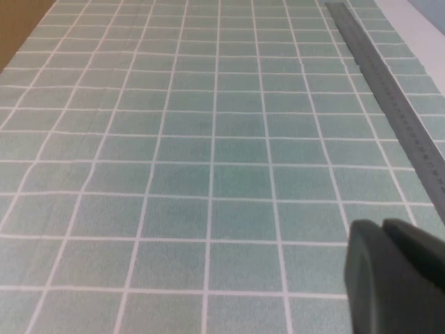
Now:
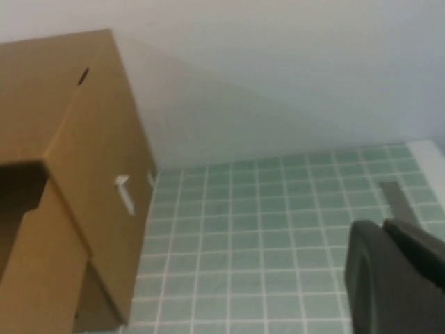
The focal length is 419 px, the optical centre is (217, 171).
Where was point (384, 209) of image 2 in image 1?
[327, 19]
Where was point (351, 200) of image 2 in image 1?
[292, 13]
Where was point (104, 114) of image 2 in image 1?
out of view
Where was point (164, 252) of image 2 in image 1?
[60, 35]
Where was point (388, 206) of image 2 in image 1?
[331, 18]
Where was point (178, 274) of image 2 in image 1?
[73, 51]
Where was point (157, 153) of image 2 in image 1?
out of view
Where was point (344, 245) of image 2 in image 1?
[278, 41]
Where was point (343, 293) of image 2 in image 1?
[270, 72]
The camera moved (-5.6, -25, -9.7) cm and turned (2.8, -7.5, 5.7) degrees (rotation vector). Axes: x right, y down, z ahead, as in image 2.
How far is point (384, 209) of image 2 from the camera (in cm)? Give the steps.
In image 1: (327, 19)
Lens distortion: small
Without the rotation = (327, 19) rotated by (-2.8, 7.5, -5.7) degrees = (370, 23)
Parallax in y = 23 - 209 = -186 px
Pixels from centre = 23 - 171 = -148 px
Depth = (focal length * move down - pixels from centre * move ahead) / parallax = (419 * (-25) - (-148) * (-9.7)) / (-186) = (-10475 - 1435.6) / (-186) = -11910.6 / (-186) = 64.0 cm
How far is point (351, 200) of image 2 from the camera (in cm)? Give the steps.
In image 1: (292, 13)
Lens distortion: small
Without the rotation = (292, 13) rotated by (-2.8, 7.5, -5.7) degrees = (333, 22)
Parallax in y = 22 - 200 = -178 px
Pixels from centre = 22 - 171 = -149 px
Depth = (focal length * move down - pixels from centre * move ahead) / parallax = (419 * (-25) - (-149) * (-9.7)) / (-178) = (-10475 - 1445.3) / (-178) = -11920.3 / (-178) = 67.0 cm
